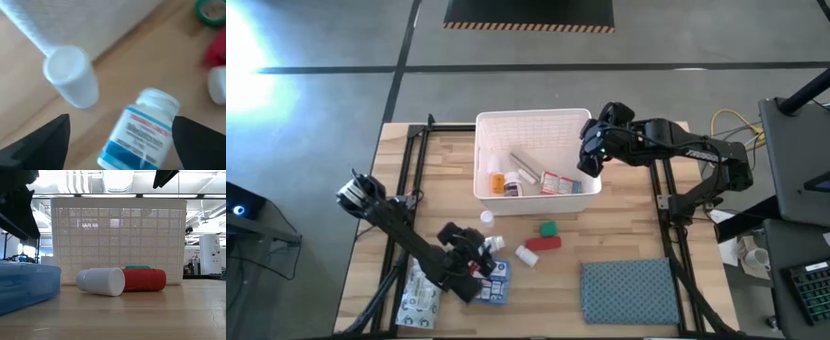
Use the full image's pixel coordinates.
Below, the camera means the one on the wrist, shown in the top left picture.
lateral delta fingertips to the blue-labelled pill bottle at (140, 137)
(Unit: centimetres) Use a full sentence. To line the gripper up with the blue-labelled pill bottle at (140, 137), it needs to move 2.0 centimeters to the right.
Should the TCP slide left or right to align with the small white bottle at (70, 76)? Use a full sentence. Relative to the end effector, the small white bottle at (70, 76) falls on the left.
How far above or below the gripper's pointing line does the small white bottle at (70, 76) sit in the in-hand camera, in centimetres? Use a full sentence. According to the wrist camera, the small white bottle at (70, 76) sits relative to the claw's center line at 1.5 centimeters up.
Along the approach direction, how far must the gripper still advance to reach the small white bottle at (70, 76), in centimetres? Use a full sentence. Looking down the gripper's axis, the fingertips are behind the small white bottle at (70, 76) by 4.3 centimeters.
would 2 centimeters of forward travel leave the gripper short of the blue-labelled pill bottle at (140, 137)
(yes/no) yes
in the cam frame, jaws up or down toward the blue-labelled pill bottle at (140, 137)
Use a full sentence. Aiming the end effector at the blue-labelled pill bottle at (140, 137) requires, in the camera image, a move down.
